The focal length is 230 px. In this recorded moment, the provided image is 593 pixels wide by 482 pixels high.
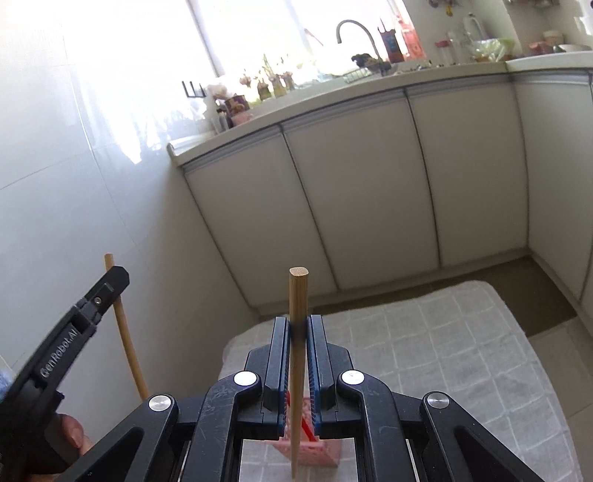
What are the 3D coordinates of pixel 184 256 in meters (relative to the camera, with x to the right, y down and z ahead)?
(-0.350, 0.034, 0.778)

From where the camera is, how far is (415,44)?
37.48 inches

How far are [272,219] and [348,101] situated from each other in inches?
18.01

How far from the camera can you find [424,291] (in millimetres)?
910

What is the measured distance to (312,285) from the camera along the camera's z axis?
0.99m

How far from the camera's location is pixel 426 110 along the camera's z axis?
0.67 metres

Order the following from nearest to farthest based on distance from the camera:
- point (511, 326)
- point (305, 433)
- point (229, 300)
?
1. point (305, 433)
2. point (511, 326)
3. point (229, 300)

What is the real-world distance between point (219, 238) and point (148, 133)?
455 millimetres

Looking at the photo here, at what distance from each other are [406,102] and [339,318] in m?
0.65

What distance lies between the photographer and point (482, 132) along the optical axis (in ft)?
2.15

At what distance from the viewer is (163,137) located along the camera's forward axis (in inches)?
30.06

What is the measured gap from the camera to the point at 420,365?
363mm

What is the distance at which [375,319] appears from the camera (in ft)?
1.60

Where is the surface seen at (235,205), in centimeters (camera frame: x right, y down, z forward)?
(-20.7, -13.6, 87.7)

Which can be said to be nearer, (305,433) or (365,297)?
(305,433)

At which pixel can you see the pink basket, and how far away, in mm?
(315, 451), 229 mm

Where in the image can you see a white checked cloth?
[426,352]

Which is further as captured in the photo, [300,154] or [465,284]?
[300,154]

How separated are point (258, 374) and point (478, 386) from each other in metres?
0.39
